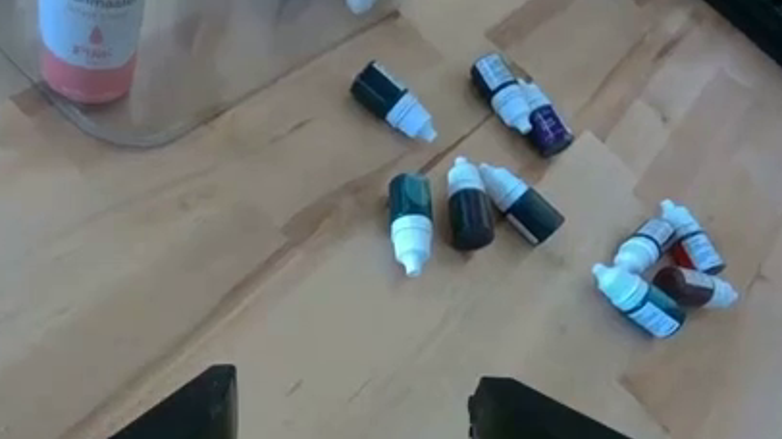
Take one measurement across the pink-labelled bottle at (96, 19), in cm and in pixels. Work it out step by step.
Actual size ≈ 3.6 cm
Edges: (39, 19), (141, 19)
Apparent size = 141 - 39 = 102 px
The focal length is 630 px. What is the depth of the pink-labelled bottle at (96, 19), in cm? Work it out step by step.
Distance = focal length · actual size / apparent size = 630 · 3.6 / 102 = 22.2 cm
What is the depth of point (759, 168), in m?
0.43
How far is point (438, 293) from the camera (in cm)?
27.4
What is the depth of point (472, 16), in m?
0.39
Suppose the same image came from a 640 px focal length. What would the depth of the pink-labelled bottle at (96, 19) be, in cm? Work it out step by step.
Distance = focal length · actual size / apparent size = 640 · 3.6 / 102 = 22.6 cm
